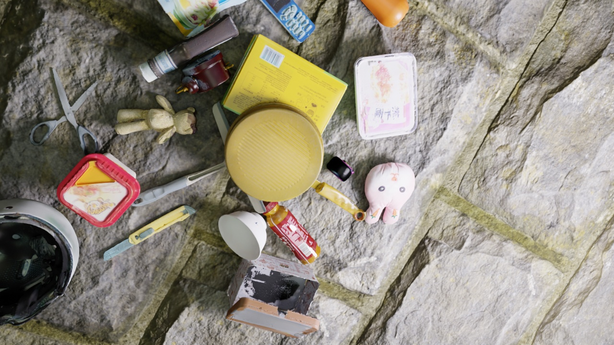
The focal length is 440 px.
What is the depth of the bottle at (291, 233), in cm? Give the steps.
Edge pixels: (264, 201), (315, 259)
Real span ≈ 17.3 cm
Span in the image = sqrt((315 - 264)^2 + (259 - 201)^2) = 77 px
Distance = focal length * real span / span in the image = 440 * 17.3 / 77 = 98.9 cm
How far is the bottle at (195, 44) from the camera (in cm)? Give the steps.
Edge pixels: (141, 74), (235, 23)
Real span ≈ 20.0 cm
Span in the image = sqrt((235 - 141)^2 + (74 - 23)^2) = 107 px
Distance = focal length * real span / span in the image = 440 * 20.0 / 107 = 82.2 cm
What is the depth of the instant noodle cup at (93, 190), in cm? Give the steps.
Edge pixels: (121, 162), (78, 215)
Real span ≈ 12.9 cm
Span in the image = sqrt((121 - 78)^2 + (215 - 162)^2) = 68 px
Distance = focal length * real span / span in the image = 440 * 12.9 / 68 = 83.5 cm
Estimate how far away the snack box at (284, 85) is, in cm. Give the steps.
Edge pixels: (237, 68), (332, 115)
Real span ≈ 21.5 cm
Span in the image = sqrt((332 - 237)^2 + (115 - 68)^2) = 106 px
Distance = focal length * real span / span in the image = 440 * 21.5 / 106 = 89.2 cm
